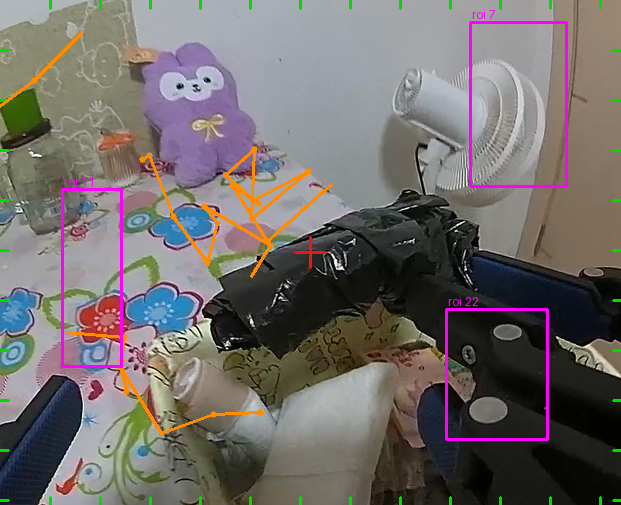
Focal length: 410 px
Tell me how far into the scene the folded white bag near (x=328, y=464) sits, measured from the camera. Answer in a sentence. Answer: The folded white bag near (x=328, y=464) sits 15.3 centimeters from the camera.
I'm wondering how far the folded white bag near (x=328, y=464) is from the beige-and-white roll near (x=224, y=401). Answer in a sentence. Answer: Going straight from the beige-and-white roll near (x=224, y=401) to the folded white bag near (x=328, y=464) covers 5.6 centimeters.
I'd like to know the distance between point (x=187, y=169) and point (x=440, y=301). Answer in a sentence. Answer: In the real scene, point (x=187, y=169) and point (x=440, y=301) are separated by 45.7 centimeters, point to point.
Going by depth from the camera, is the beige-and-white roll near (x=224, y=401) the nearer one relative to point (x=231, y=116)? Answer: Yes
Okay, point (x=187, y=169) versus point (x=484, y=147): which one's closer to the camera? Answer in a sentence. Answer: Between point (x=187, y=169) and point (x=484, y=147), the one closer to the camera is point (x=187, y=169).
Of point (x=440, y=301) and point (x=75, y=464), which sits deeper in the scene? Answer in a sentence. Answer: Of point (x=440, y=301) and point (x=75, y=464), the one sitting further away is point (x=75, y=464).
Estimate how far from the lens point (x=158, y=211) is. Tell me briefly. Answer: Point (x=158, y=211) is at a depth of 47.4 centimeters.
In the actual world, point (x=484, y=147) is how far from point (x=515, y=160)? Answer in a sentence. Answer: Point (x=515, y=160) lies at a distance from point (x=484, y=147) of about 6.5 centimeters.
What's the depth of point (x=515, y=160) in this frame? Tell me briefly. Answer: From the lens, point (x=515, y=160) is about 59.6 centimeters away.
